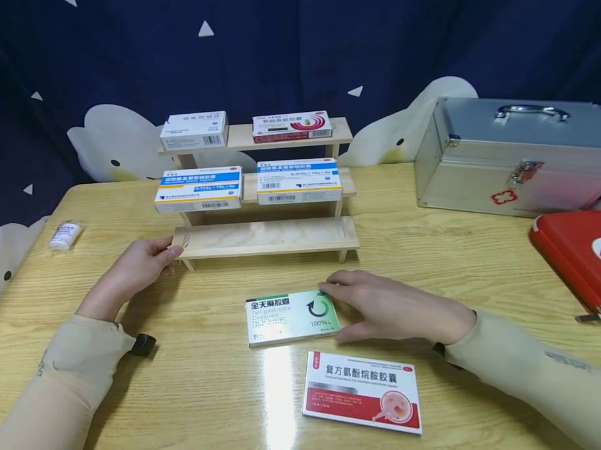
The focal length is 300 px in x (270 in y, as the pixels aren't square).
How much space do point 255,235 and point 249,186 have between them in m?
0.09

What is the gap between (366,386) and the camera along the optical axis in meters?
0.36

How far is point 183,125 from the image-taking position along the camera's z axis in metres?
0.44

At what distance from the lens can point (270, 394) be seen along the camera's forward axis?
1.221 feet

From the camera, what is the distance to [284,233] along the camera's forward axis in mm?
482

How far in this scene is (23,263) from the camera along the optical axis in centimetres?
50.2

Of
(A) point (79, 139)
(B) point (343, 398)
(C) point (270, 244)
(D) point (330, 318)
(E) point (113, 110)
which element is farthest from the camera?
(A) point (79, 139)

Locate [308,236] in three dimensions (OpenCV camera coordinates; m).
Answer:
(0.012, 0.019, 0.476)

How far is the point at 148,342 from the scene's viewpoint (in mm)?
383

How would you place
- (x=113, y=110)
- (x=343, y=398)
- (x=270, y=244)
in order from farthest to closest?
(x=113, y=110) → (x=270, y=244) → (x=343, y=398)

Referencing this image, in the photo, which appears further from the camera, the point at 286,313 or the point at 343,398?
the point at 286,313

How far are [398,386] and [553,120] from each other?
0.50m

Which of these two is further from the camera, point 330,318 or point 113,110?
point 113,110

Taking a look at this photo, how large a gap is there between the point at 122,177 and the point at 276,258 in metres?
0.42

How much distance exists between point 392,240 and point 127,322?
0.45m

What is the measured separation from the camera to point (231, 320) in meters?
0.43

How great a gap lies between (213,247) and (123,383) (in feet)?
0.76

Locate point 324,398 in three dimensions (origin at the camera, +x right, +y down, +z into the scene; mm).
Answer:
(27, 223, 351)

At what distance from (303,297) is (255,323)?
0.08 meters

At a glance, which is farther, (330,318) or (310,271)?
(310,271)

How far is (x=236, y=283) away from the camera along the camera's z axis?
475 mm

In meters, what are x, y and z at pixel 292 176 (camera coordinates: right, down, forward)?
(-0.012, -0.081, 0.447)

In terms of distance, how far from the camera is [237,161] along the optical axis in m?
0.63
